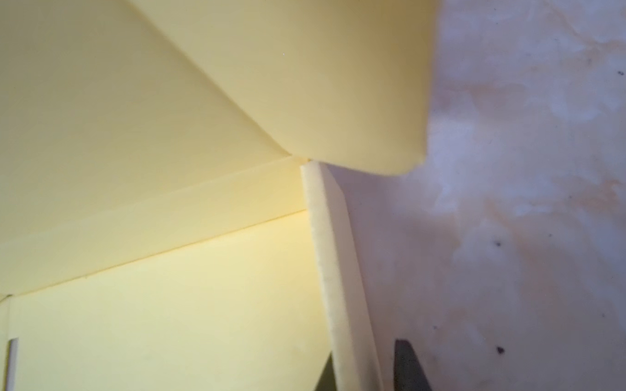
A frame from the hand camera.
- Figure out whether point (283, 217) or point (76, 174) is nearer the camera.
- point (76, 174)
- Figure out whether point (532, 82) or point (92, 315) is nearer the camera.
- point (532, 82)
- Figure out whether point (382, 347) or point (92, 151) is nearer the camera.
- point (92, 151)
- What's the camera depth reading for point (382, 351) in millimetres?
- 107 millimetres
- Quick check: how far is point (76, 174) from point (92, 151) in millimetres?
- 11 millimetres
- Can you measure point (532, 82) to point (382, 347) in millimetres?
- 113 millimetres
